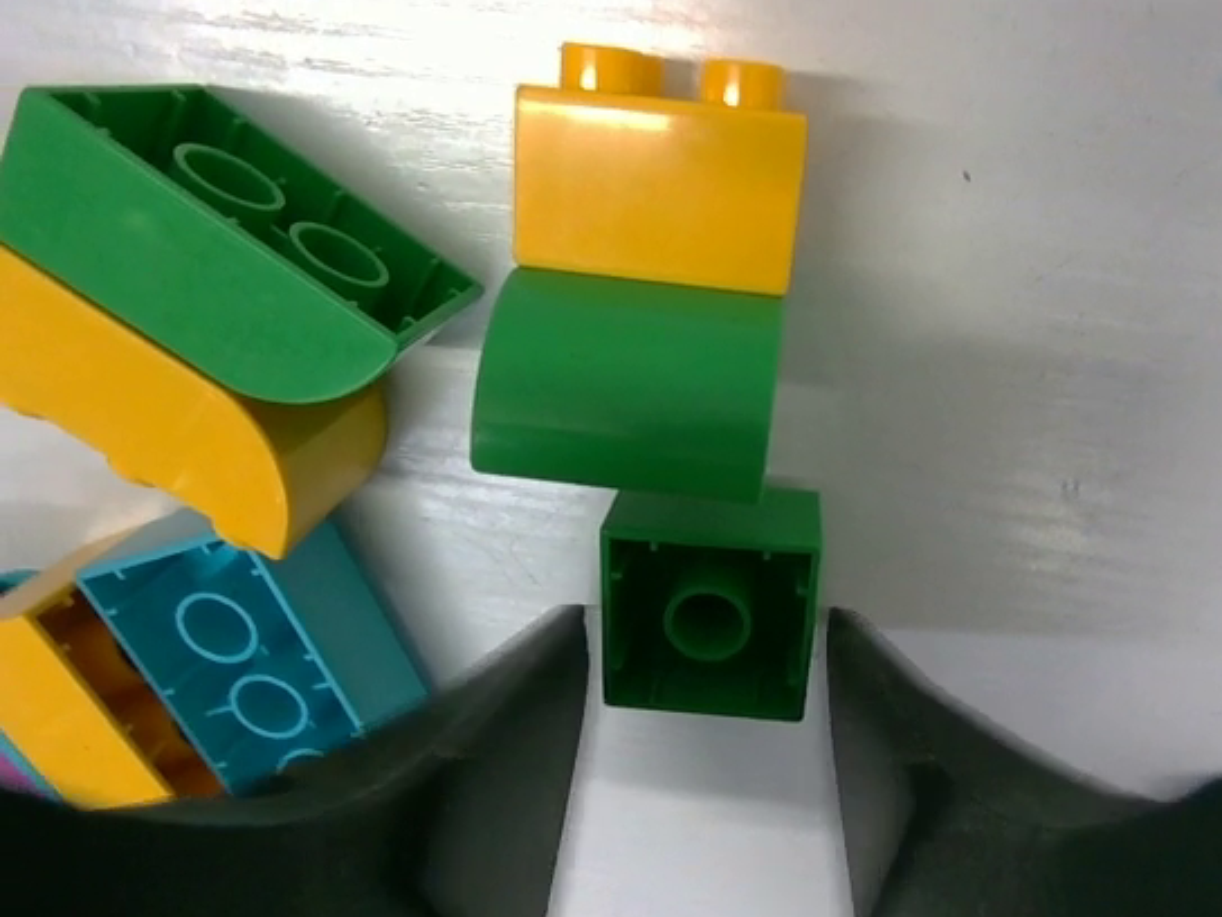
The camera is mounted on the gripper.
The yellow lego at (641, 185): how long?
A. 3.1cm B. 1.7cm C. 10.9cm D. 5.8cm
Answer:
A. 3.1cm
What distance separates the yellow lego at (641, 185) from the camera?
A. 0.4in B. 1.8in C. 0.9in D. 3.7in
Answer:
D. 3.7in
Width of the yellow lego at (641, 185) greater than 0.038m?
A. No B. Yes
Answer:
A. No
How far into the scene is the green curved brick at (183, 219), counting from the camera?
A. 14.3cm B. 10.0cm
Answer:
B. 10.0cm
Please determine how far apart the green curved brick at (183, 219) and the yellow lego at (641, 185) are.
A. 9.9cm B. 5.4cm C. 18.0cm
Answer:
B. 5.4cm
